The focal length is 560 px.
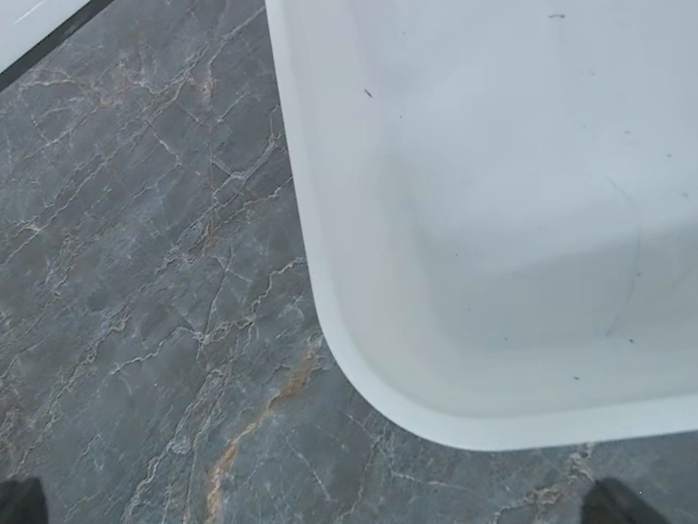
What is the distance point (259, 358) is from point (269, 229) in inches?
2.31

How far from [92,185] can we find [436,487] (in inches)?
9.53

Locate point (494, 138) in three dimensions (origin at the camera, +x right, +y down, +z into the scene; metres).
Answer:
(0.064, -0.053, 0.251)

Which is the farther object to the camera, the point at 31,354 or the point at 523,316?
the point at 31,354

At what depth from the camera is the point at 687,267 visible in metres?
0.223

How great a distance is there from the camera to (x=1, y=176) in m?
0.350

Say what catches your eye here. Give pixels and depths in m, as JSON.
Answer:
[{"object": "empty white storage box", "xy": [652, 40], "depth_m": 0.240}]

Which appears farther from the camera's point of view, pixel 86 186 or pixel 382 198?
pixel 86 186

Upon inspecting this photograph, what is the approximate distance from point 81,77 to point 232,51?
115 mm

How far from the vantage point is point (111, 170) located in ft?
1.050

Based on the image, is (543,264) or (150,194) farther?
(150,194)

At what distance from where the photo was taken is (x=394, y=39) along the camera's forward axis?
0.896 ft

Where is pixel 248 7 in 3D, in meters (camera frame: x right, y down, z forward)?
(-0.060, -0.141, 0.312)

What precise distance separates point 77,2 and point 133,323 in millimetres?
246

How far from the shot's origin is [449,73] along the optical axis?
261 mm

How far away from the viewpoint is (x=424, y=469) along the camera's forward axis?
0.240 metres

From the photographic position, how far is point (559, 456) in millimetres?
227

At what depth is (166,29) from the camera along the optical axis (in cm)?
33.0
